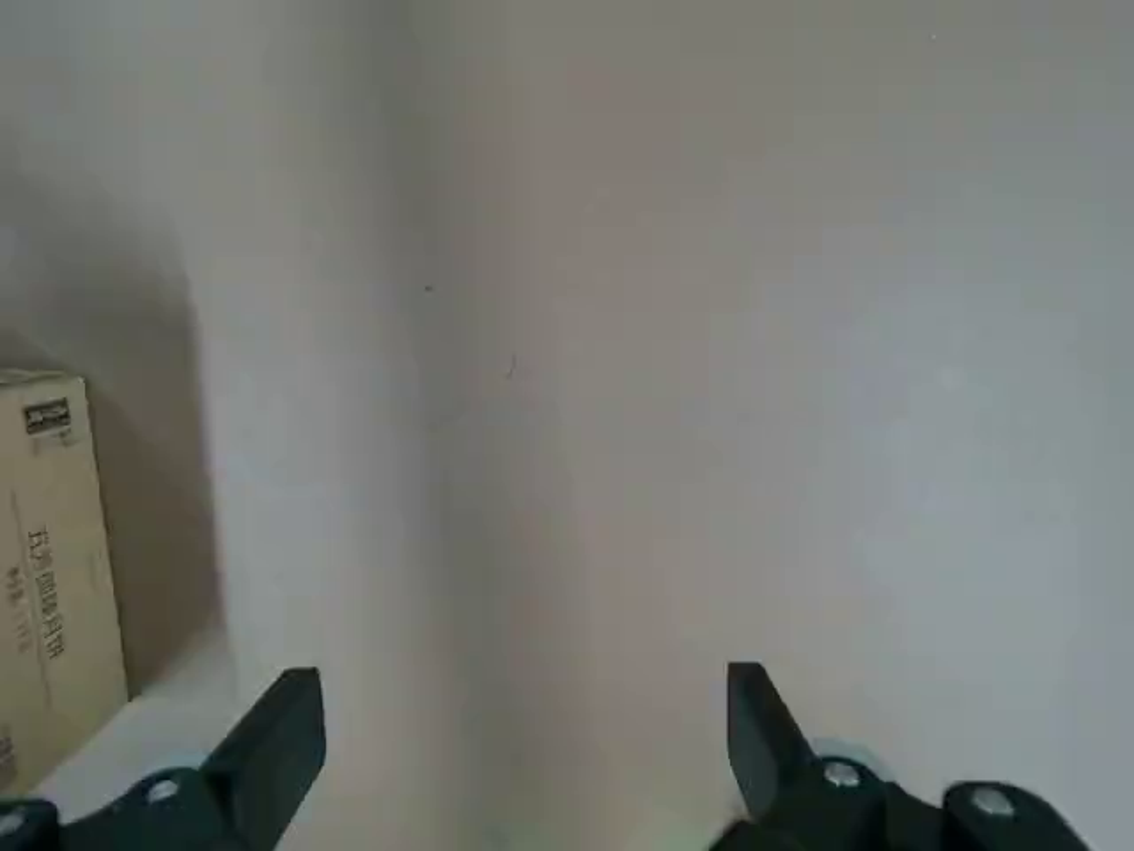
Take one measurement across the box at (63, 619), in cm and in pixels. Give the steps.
Real size ≈ 34.6 cm
Edge pixels: (63, 374), (63, 759)
Size in the image = 759 − 374 = 385 px
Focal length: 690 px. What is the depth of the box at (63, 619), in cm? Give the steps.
Distance from the camera = focal length × real size ÷ size in the image = 690 × 34.6 ÷ 385 = 62.0 cm
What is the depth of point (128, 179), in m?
0.584
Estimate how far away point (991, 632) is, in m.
0.620
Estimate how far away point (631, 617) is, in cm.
63.9
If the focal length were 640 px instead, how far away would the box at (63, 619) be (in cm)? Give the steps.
Distance from the camera = focal length × real size ÷ size in the image = 640 × 34.6 ÷ 385 = 57.5 cm
